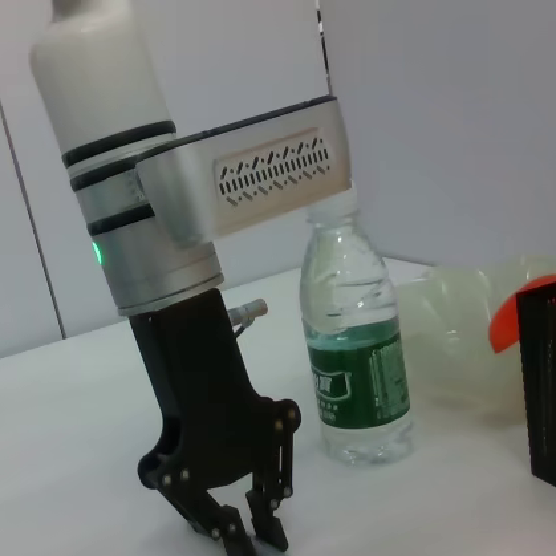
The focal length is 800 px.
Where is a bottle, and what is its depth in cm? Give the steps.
Pixel: (348, 301)
Edges: (306, 335), (399, 320)
Span in the image = sqrt((399 - 306)^2 + (335 - 320)^2) = 94 px
Real span ≈ 5.9 cm
Depth = focal length * real span / span in the image = 800 * 5.9 / 94 = 50.2 cm
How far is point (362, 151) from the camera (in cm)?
99.4
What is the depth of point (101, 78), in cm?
35.7
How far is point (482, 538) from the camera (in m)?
0.428
